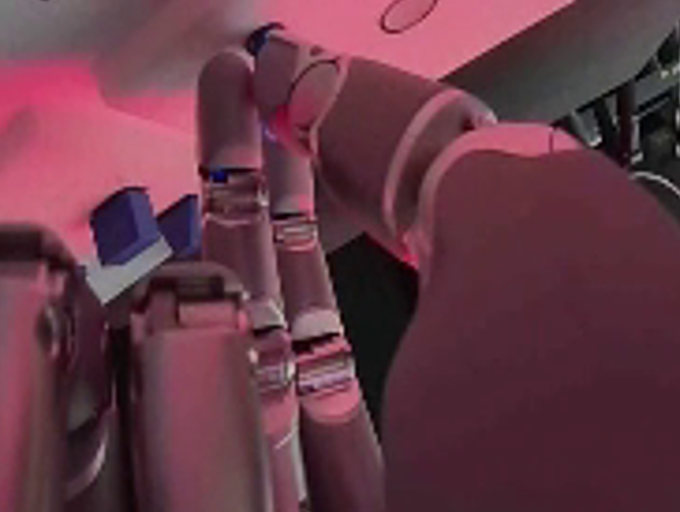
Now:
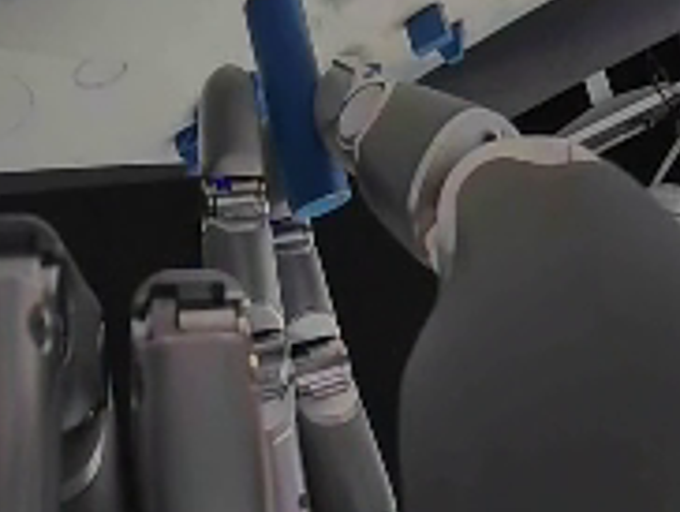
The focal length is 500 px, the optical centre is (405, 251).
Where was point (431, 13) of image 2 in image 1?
[127, 197]
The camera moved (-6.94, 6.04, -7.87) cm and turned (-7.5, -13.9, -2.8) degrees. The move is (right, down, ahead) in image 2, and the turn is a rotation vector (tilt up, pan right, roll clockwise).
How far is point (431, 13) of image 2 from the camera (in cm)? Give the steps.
Same point in image 1: (127, 197)
Lens distortion: too large to triangulate
Estimated depth ≈ 25.4 cm
